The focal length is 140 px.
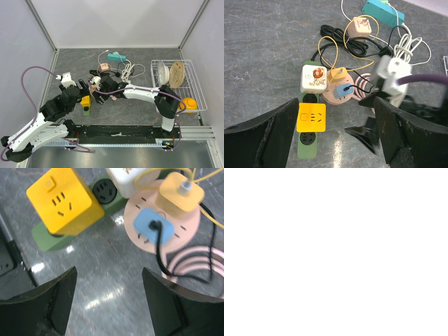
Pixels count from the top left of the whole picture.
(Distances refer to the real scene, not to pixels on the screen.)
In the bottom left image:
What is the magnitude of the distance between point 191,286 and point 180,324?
16.6cm

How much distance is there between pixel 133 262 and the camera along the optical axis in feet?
0.737

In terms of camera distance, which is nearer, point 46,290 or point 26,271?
point 46,290

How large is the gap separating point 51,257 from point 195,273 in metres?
0.246

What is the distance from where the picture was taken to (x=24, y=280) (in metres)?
0.262

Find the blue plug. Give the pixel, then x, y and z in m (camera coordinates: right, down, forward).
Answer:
(152,227), at (0.043, -0.026, 0.142)

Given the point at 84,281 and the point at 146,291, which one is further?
the point at 84,281

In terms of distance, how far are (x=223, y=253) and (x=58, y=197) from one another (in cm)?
23.0

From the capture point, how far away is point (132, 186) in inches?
5.71

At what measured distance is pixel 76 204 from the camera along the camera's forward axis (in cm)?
14.4

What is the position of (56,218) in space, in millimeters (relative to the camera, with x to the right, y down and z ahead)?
(-60, -37, 148)

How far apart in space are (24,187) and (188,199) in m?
0.276

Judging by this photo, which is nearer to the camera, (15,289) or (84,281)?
(84,281)

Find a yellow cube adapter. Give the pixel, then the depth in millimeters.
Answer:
(64, 201), 145 millimeters

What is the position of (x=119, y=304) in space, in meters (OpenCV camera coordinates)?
(0.013, 0.090, 0.234)

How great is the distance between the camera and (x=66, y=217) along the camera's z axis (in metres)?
0.147

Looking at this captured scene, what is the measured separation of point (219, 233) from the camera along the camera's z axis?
0.652 feet

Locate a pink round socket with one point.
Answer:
(133, 210)

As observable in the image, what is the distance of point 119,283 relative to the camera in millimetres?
231

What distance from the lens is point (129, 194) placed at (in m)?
0.163

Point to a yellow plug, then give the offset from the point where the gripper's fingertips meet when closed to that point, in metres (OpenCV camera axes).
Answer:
[180, 194], offset (0.073, -0.081, -0.009)
